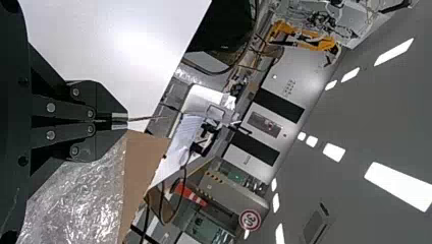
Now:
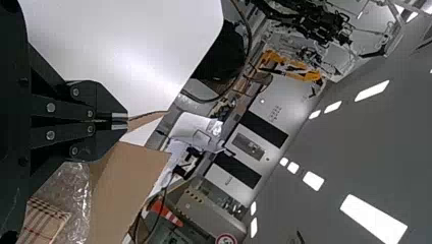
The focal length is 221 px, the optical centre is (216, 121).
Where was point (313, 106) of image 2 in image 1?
[328, 76]
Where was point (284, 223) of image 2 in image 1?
[306, 196]
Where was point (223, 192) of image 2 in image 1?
[243, 171]
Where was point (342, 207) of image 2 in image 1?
[367, 176]
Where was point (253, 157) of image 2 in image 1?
[269, 134]
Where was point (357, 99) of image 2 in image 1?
[376, 63]
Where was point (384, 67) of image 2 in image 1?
[409, 22]
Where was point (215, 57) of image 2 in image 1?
[221, 24]
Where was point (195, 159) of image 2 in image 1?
[210, 134]
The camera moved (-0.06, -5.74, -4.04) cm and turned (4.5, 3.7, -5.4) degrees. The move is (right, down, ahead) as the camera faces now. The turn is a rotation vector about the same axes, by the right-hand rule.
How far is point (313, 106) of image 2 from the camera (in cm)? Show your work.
In image 1: (328, 76)
Lens distortion: small
Corrected for the turn = (328, 76) rotated by (-4.5, -3.7, 5.4) degrees = (312, 104)
Shift in y = 104 - 106 = -2 px, too small to triangulate
Depth ≈ 944.7 cm
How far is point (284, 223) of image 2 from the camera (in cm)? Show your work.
In image 1: (306, 196)
Lens distortion: small
Corrected for the turn = (306, 196) rotated by (-4.5, -3.7, 5.4) degrees = (284, 222)
Shift in y = 222 - 223 = -1 px, too small to triangulate
Depth ≈ 502.9 cm
